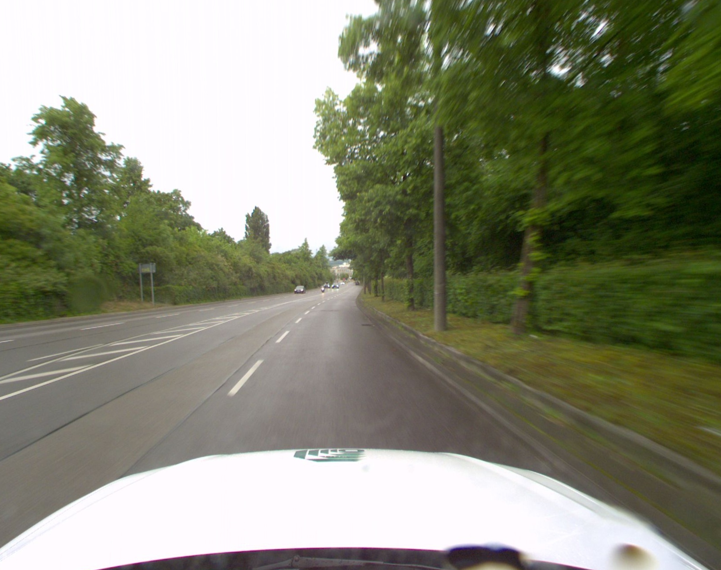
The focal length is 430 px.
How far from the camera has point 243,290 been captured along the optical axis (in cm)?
5099

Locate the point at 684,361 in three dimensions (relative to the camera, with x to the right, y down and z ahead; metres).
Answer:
(3.57, 0.84, 5.17)

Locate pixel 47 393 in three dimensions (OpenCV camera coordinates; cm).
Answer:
(-458, 156, 589)

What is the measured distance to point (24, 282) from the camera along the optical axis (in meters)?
17.3

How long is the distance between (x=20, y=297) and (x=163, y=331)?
7.98 m

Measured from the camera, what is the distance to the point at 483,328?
9.90 metres

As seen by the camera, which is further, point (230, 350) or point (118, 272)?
point (118, 272)

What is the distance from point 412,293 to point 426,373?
10878mm

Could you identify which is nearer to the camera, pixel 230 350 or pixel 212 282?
pixel 230 350

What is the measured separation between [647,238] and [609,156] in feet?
14.6

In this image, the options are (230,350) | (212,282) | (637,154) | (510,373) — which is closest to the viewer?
(510,373)

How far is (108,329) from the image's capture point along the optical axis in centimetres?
1498

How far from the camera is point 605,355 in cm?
595

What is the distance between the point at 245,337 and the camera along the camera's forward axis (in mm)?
13016

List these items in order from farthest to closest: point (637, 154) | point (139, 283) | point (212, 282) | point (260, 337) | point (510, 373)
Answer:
point (212, 282) → point (139, 283) → point (260, 337) → point (637, 154) → point (510, 373)

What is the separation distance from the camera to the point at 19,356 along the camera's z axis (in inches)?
357

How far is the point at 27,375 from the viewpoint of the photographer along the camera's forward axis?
23.2 ft

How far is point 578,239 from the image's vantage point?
14.2 m

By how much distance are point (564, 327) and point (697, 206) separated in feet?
17.2

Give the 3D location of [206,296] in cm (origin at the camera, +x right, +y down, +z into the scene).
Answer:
(-1441, 108, 3868)

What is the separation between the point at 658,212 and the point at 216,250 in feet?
151

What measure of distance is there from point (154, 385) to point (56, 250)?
19.2 meters
